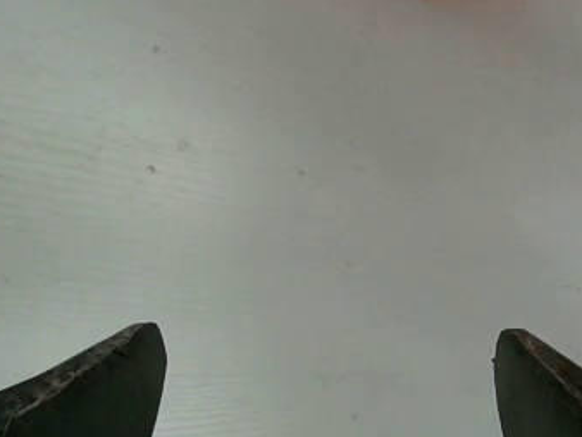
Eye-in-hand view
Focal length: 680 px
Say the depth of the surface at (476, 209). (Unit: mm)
428 mm
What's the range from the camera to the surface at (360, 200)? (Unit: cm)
38.2 cm
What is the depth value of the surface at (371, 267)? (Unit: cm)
38.4 cm
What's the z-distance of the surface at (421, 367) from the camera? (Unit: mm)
400 mm
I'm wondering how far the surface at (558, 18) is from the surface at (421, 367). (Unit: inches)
10.7 in
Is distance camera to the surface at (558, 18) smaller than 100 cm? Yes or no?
Yes
